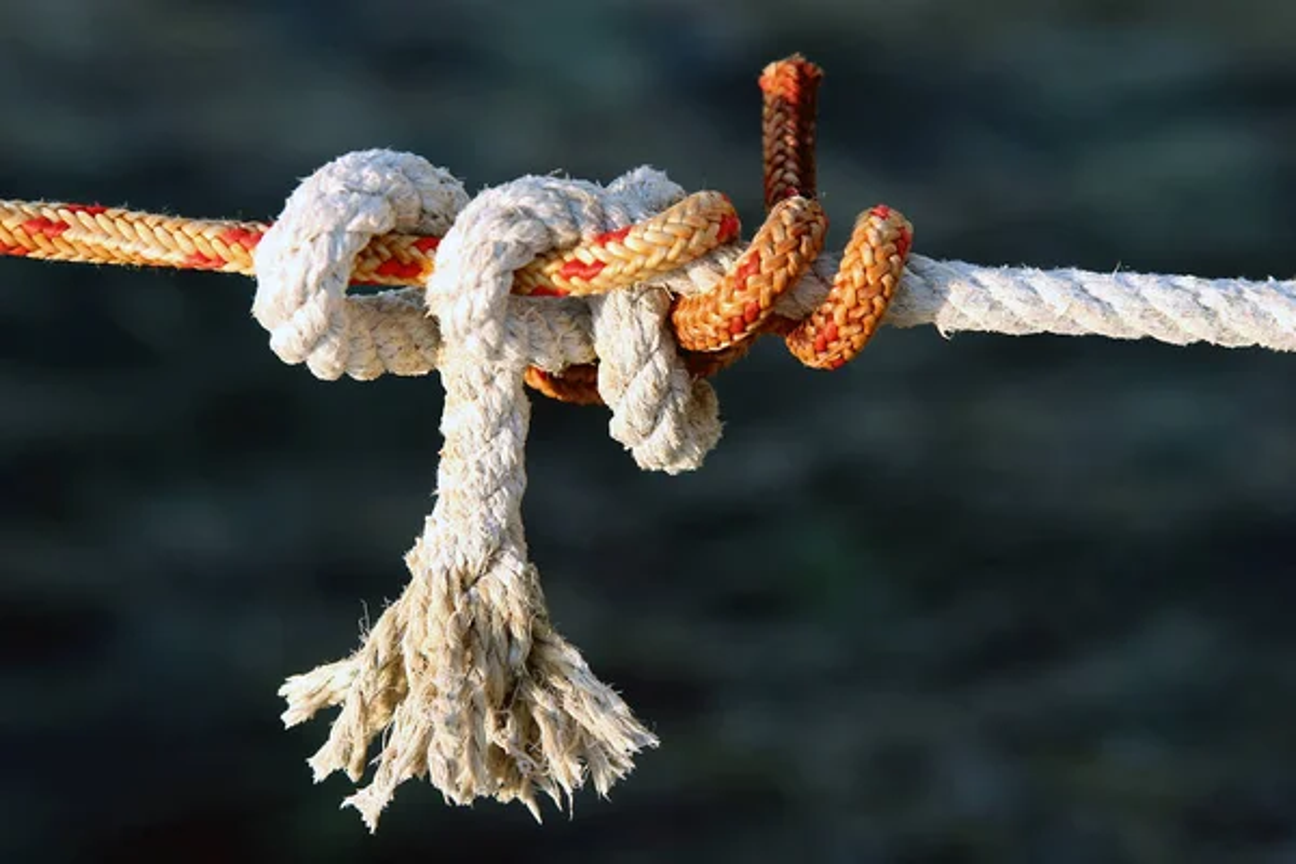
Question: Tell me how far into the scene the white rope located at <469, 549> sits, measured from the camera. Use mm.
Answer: 380

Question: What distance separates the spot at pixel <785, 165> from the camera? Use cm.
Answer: 40.4

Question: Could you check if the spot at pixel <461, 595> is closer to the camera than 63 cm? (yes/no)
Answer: Yes.

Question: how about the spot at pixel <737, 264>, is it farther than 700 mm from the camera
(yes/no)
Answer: No.

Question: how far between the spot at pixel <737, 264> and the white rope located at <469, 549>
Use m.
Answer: 0.062

